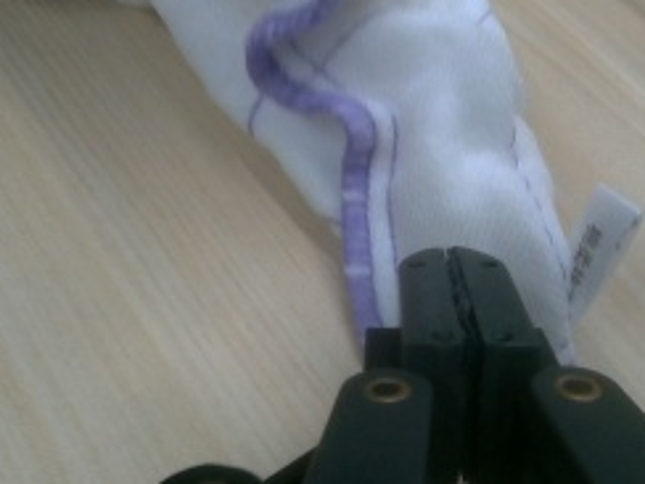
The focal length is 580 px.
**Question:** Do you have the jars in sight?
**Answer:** no

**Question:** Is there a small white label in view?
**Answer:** yes

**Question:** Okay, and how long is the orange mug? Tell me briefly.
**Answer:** I don't see an orange mug.

